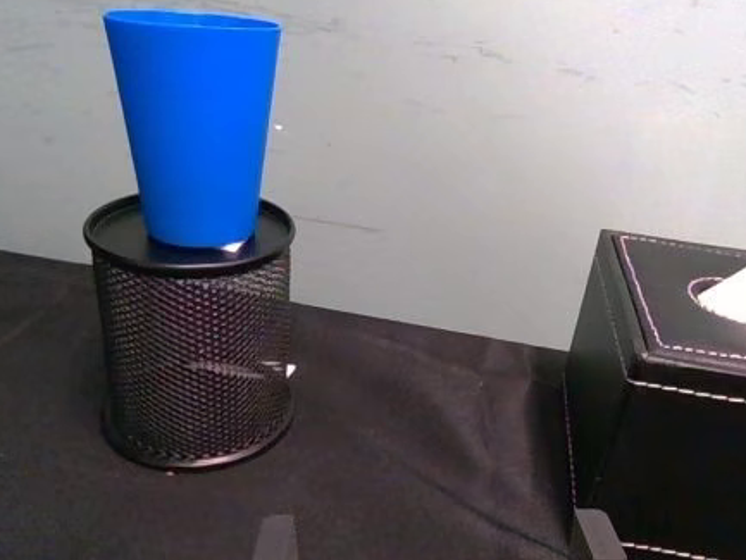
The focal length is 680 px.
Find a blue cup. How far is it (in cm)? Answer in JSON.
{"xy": [197, 71], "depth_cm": 22.7}
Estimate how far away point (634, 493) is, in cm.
25.0
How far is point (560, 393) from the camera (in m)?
0.371
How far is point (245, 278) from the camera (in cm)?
25.7
